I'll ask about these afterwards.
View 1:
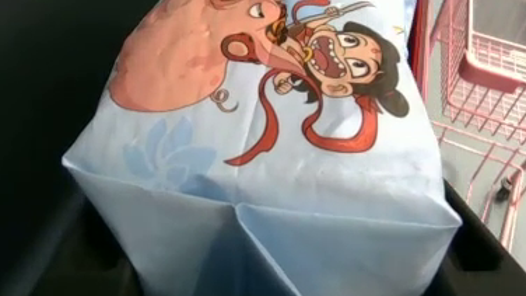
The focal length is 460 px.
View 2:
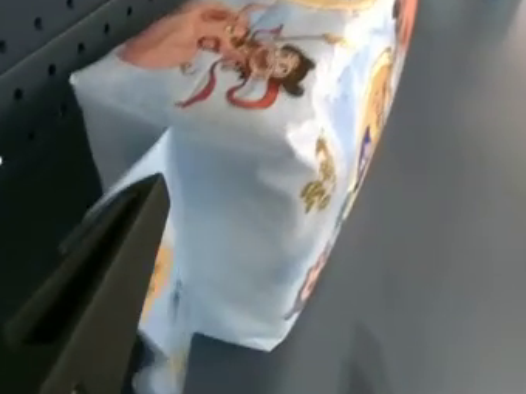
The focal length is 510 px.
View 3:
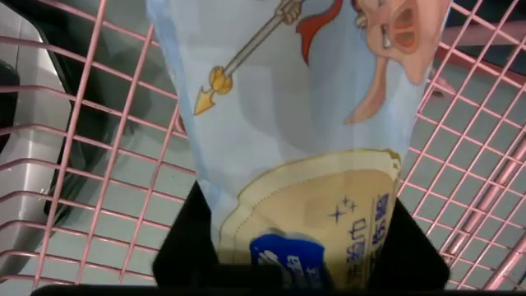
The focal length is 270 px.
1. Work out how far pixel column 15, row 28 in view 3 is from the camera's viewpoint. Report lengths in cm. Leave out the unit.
48.2
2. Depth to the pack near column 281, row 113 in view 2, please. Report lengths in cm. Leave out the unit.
14.3
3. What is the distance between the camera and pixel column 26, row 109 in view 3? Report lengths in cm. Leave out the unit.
53.6
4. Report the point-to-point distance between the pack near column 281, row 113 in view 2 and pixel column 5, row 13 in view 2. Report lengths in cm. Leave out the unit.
16.2
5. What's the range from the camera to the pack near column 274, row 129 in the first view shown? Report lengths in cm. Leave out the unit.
9.1
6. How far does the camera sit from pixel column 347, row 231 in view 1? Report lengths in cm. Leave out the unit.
8.3
